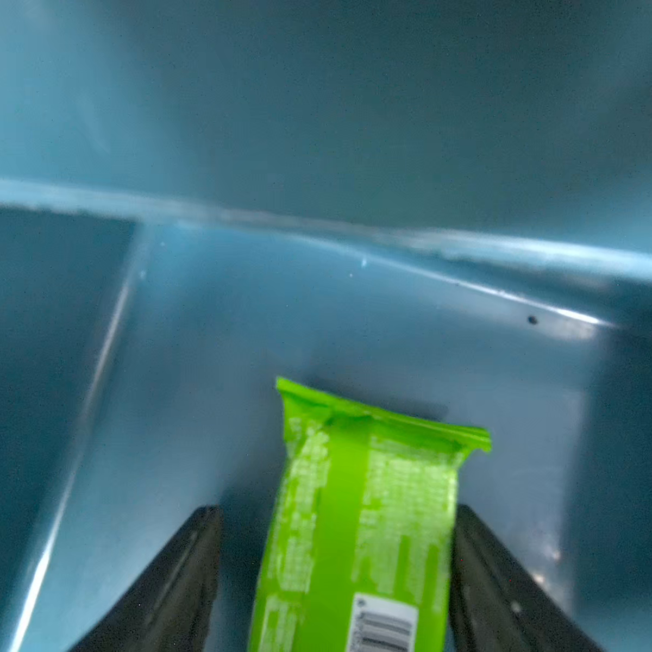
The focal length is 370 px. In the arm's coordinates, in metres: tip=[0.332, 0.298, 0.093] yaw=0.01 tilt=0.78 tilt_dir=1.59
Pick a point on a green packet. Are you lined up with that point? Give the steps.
Green packet: pixel (353, 578)
Where the gripper would land if lowered straight down: (324, 532)
Gap right in the picture ≈ 0.007 m
Gap up in the picture ≈ -0.006 m
Picture right, in the arm's axes = (cos(yaw), sin(yaw)) = (cos(0.01), sin(0.01)) = (1.000, 0.010)
Picture up, in the arm's axes = (-sin(yaw), cos(yaw)) = (-0.010, 1.000)
Move = gap right × picture right + gap up × picture up = 0.007 × (1.000, 0.010) + (-0.006) × (-0.010, 1.000) = (0.007, -0.006) m
New position = tip + move = (0.332, 0.298) + (0.007, -0.006) = (0.339, 0.292) m
Distance to move = √(0.007² + (-0.006)²) = 0.009 m
Lined up (within 0.02 m)? 0.009 < 0.02, so yes
